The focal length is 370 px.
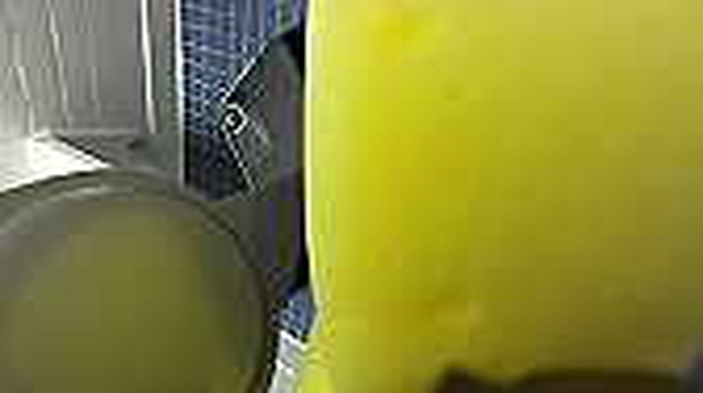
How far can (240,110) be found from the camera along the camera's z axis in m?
0.682

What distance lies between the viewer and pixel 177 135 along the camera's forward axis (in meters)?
1.208

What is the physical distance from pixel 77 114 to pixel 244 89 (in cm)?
59.0

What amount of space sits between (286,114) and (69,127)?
69.3 cm

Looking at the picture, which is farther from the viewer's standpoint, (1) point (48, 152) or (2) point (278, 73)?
(1) point (48, 152)

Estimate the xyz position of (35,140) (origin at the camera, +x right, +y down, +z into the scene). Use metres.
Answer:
(-0.743, -0.145, 0.881)

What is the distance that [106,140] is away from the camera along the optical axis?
100.2cm

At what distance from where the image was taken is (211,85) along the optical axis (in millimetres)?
1091

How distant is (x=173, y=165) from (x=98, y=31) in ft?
1.440

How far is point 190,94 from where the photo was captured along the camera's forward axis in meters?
1.151

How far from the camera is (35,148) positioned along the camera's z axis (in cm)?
88.9

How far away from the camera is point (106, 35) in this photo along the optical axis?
953mm

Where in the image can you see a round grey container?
[115,303]

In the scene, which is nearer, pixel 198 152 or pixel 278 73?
pixel 278 73

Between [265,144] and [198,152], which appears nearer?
[265,144]

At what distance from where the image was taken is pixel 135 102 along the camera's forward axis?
1063mm

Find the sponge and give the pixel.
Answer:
(504, 190)

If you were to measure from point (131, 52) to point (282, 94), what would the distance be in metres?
0.668

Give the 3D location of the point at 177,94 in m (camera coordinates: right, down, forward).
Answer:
(-0.522, -0.338, 1.162)
